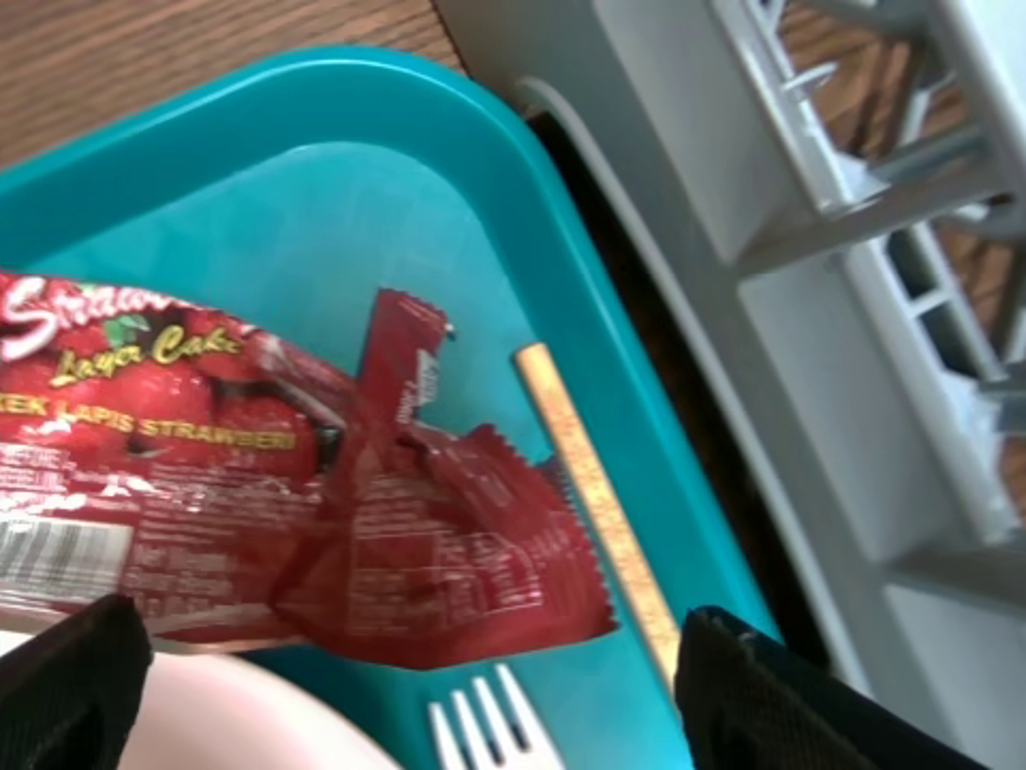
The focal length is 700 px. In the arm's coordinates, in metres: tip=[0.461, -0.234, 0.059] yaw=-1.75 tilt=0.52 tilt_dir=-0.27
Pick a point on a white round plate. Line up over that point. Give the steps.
White round plate: at (225, 717)
Where the gripper would land: (398, 572)
Offset right in the image: about -0.032 m
Offset up in the image: about -0.025 m
Image right, in the arm's axes = (cos(yaw), sin(yaw)) = (cos(-1.75), sin(-1.75)) = (-0.178, -0.984)
Image up, in the arm's axes = (-sin(yaw), cos(yaw)) = (0.984, -0.178)
Move = offset right * image right + offset up * image up = -0.032 * (-0.178, -0.984) + (-0.025) * (0.984, -0.178) = (-0.019, 0.036) m
Goal = tip + move = (0.461, -0.234) + (-0.019, 0.036) = (0.442, -0.198) m
Distance to move = sqrt((-0.019)^2 + 0.036^2) = 0.041 m
Lined up before the move (within 0.02 m)? 0.041 >= 0.02, so no
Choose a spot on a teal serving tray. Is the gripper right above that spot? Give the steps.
Teal serving tray: at (334, 178)
Where the gripper would land: (398, 572)
Offset right in the image: about -0.015 m
Offset up in the image: about 0.084 m
Image right, in the arm's axes = (cos(yaw), sin(yaw)) = (cos(-1.75), sin(-1.75)) = (-0.178, -0.984)
Image up, in the arm's axes = (-sin(yaw), cos(yaw)) = (0.984, -0.178)
Move = offset right * image right + offset up * image up = -0.015 * (-0.178, -0.984) + 0.084 * (0.984, -0.178) = (0.085, 0.000) m
Goal = tip + move = (0.461, -0.234) + (0.085, 0.000) = (0.546, -0.234) m
Distance to move = sqrt(0.085^2 + 0.000^2) = 0.085 m
Lined up (within 0.02 m)? 0.085 >= 0.02, so no
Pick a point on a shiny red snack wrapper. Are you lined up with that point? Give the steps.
Shiny red snack wrapper: at (135, 452)
Where the gripper would land: (398, 572)
Offset right in the image: about -0.052 m
Offset up in the image: about 0.023 m
Image right, in the arm's axes = (cos(yaw), sin(yaw)) = (cos(-1.75), sin(-1.75)) = (-0.178, -0.984)
Image up, in the arm's axes = (-sin(yaw), cos(yaw)) = (0.984, -0.178)
Move = offset right * image right + offset up * image up = -0.052 * (-0.178, -0.984) + 0.023 * (0.984, -0.178) = (0.032, 0.047) m
Goal = tip + move = (0.461, -0.234) + (0.032, 0.047) = (0.493, -0.187) m
Distance to move = sqrt(0.032^2 + 0.047^2) = 0.057 m
Lined up (within 0.02 m)? 0.057 >= 0.02, so no
